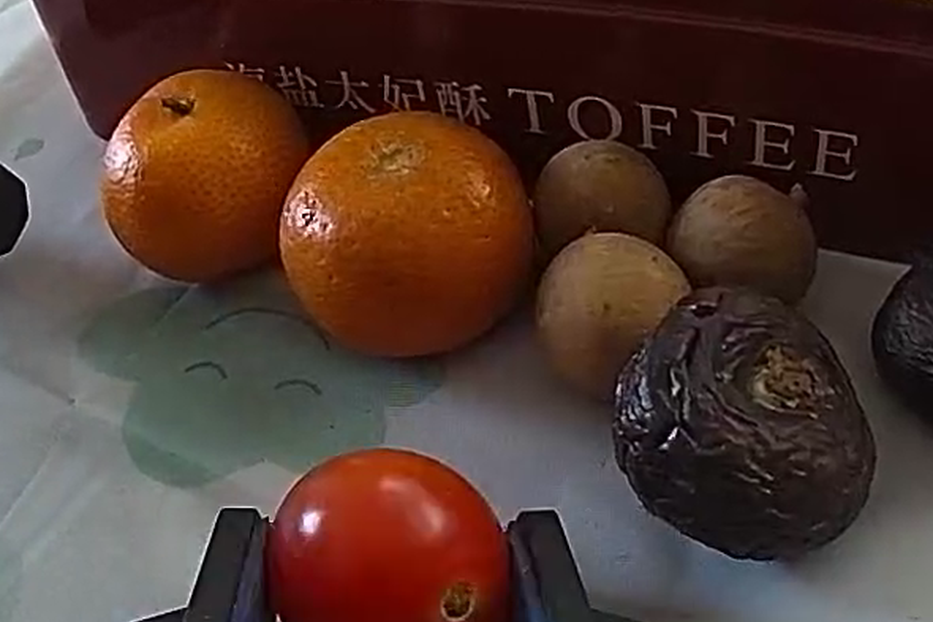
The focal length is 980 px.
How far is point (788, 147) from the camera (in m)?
0.15
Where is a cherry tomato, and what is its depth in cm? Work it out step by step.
Location: (386, 568)
Edge pixels: (269, 571), (509, 571)
Apparent size = 509 - 269 = 240 px
Physical size ≈ 2.7 cm
Depth = focal length * physical size / apparent size = 980 * 2.7 / 240 = 11.0 cm
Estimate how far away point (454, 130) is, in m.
0.15
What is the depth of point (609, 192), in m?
0.15
